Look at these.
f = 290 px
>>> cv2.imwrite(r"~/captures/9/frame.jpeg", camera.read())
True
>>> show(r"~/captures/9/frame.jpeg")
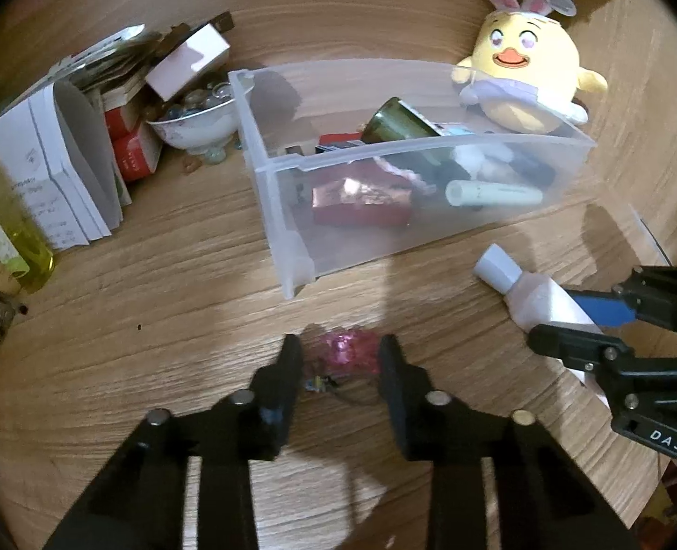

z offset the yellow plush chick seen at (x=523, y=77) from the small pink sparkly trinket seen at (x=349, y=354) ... 8.7 centimetres
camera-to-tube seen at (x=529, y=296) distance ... 12.5 centimetres
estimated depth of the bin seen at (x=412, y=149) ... 10.0 centimetres
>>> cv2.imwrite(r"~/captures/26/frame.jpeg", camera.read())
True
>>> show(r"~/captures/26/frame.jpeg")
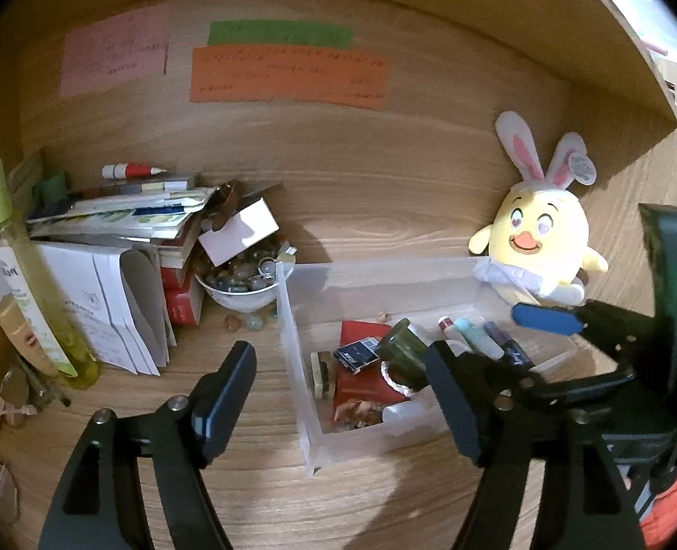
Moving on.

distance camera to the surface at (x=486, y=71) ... 26.4 centimetres
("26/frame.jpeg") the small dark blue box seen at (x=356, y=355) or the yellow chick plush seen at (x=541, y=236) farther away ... the yellow chick plush
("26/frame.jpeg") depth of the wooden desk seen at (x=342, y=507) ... 15.6 centimetres
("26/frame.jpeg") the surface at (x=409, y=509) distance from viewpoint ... 15.6 centimetres
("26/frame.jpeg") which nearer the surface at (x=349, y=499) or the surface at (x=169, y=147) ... the surface at (x=349, y=499)
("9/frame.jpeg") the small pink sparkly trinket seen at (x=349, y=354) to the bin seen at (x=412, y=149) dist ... 9.1 centimetres
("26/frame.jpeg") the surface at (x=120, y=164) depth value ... 23.2 centimetres
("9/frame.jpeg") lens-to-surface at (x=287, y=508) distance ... 8.7 centimetres
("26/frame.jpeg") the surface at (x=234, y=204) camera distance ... 24.1 centimetres
